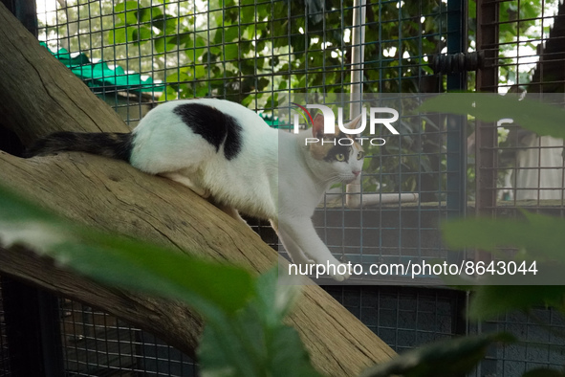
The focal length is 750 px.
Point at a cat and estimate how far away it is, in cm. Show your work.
Location: (234, 165)
Edge pixels: (42, 139), (355, 179)
Span in the image = √((355 - 42)² + (179 - 139)²) = 316 px
Actual span ≈ 58.0 cm
Depth = focal length · actual span / span in the image = 750 · 58.0 / 316 = 137.7 cm
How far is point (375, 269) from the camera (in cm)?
144.7
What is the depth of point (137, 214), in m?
1.164
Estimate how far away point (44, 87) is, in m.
1.390
